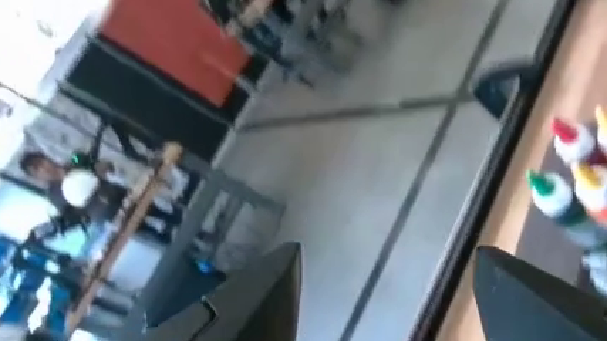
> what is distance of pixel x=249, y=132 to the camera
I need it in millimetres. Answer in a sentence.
Pixel x=249, y=132 lies at roughly 4872 millimetres from the camera.
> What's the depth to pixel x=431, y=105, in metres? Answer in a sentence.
The camera sees pixel x=431, y=105 at a depth of 2.374 metres.
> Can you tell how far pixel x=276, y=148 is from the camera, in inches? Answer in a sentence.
The depth of pixel x=276, y=148 is 157.5 inches.
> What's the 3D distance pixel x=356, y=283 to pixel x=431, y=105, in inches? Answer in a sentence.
Going straight from pixel x=356, y=283 to pixel x=431, y=105 covers 39.3 inches.
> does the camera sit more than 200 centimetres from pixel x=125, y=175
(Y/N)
Y.
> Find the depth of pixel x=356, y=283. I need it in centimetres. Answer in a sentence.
From where the picture was taken, pixel x=356, y=283 is about 213.0 centimetres away.
